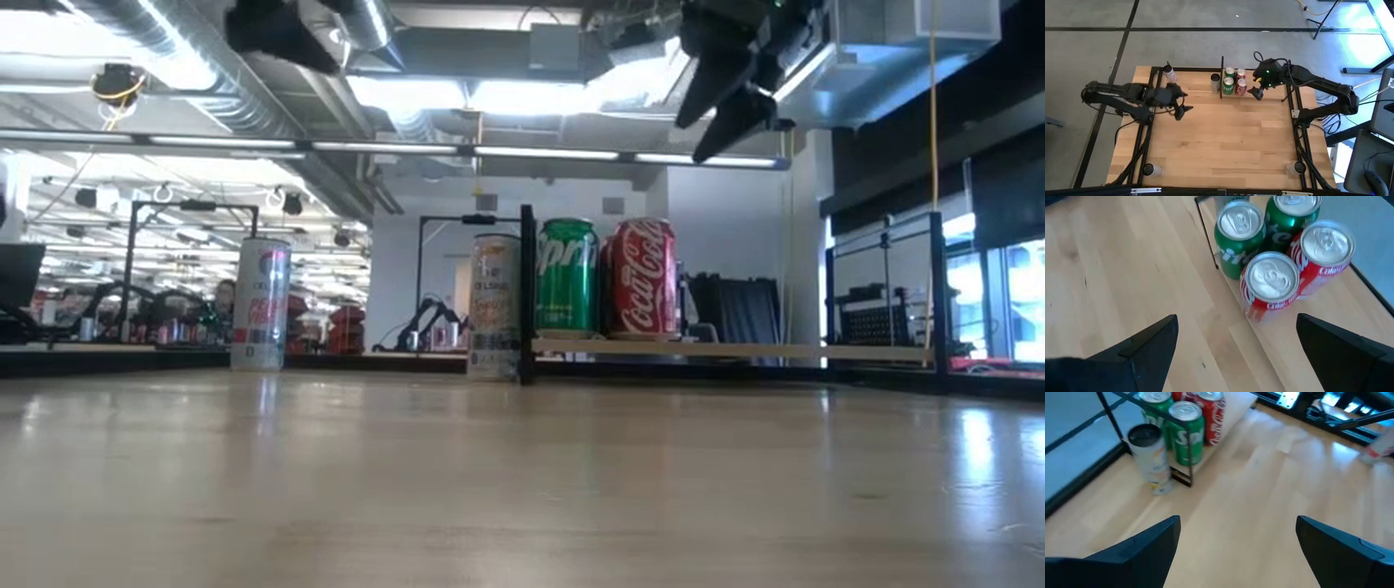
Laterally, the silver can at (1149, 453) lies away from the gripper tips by 127mm to the left.
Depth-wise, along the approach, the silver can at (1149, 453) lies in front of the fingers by 195mm.
